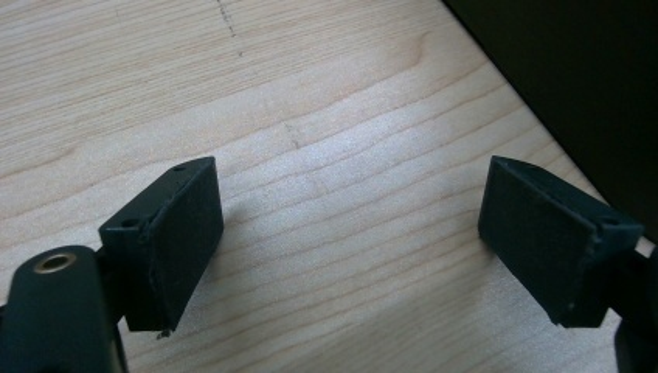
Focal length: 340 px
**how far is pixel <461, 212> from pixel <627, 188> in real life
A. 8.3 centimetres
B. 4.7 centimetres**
B

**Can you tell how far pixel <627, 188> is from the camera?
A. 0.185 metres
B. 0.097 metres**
B

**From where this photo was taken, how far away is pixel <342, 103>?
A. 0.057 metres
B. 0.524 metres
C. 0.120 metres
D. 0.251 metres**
C

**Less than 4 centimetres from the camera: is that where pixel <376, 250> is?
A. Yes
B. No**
B

